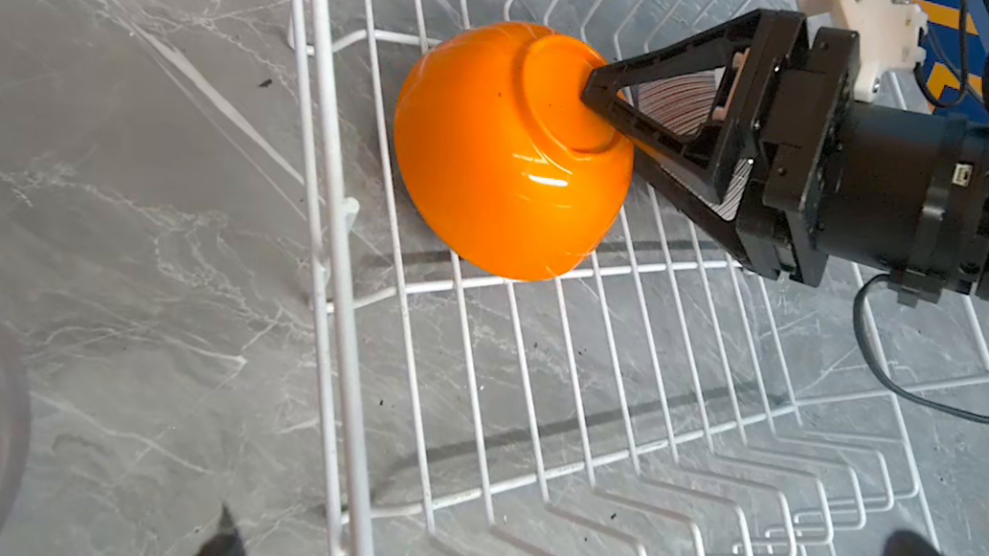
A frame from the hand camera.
Query: Would you mind estimating how wide the orange bowl is, in mm? No need to be exact.
Result: 88 mm
Query: the depth at the orange bowl, in mm? No need to be exact.
Result: 255 mm
